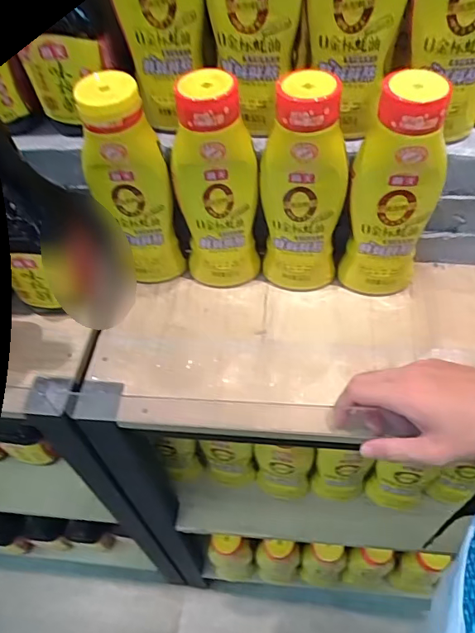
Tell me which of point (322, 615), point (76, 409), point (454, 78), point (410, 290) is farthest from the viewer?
point (322, 615)

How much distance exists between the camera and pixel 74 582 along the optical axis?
3.793 ft

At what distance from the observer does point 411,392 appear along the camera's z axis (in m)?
0.389

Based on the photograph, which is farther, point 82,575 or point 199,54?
point 82,575

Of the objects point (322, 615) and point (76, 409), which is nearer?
point (76, 409)

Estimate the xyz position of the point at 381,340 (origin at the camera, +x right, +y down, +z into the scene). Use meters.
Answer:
(0.147, 0.024, 0.507)

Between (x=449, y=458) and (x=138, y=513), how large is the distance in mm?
485

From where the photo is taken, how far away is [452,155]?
0.459m

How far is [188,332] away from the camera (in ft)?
1.694

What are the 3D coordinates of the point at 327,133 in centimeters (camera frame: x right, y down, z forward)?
(7.2, -14.8, 40.1)

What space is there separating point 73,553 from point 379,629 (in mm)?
670

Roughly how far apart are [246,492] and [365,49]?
0.619 m

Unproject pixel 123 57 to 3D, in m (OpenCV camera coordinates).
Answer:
(-0.104, -0.236, 0.452)

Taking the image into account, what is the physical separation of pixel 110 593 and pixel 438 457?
1038 millimetres

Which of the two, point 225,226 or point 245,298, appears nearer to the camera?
point 225,226

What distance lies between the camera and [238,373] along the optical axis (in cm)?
48.3

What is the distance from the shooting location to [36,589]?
3.769ft

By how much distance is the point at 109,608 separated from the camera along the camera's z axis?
112.9 centimetres

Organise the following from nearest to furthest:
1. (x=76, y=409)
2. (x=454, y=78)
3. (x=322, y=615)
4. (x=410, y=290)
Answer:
(x=454, y=78)
(x=76, y=409)
(x=410, y=290)
(x=322, y=615)

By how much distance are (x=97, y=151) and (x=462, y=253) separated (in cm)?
39.5

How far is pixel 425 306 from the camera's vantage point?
20.64 inches

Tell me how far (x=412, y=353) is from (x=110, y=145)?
1.133 ft

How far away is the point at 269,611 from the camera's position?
1084 mm
